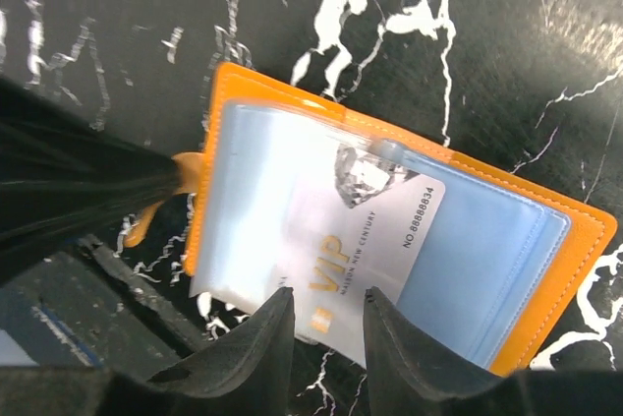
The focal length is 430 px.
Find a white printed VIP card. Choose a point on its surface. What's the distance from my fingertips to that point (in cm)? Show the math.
Where the fingertips would meet: pixel (327, 295), depth: about 14.9 cm
White printed VIP card: pixel (365, 204), depth: about 16.1 cm
Forward = object depth - fingertip depth = 16.1 - 14.9 = 1.2 cm
Right of the fingertips: about 1.4 cm
Down from the fingertips: about -3.3 cm
Distance = sqrt(forward^2 + right^2 + down^2) = sqrt(1.2^2 + 1.4^2 + (-3.3)^2) = 3.8 cm
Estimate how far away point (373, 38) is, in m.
0.16
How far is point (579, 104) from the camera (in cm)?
13.4
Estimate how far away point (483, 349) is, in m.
0.16
